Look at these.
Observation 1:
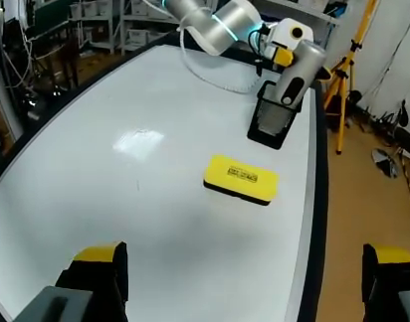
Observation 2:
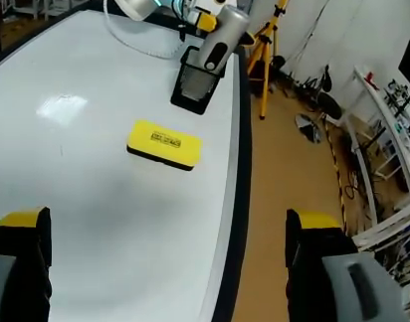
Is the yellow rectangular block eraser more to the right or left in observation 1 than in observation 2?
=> right
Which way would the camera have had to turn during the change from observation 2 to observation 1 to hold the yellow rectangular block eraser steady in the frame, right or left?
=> right
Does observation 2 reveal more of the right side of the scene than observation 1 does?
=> yes
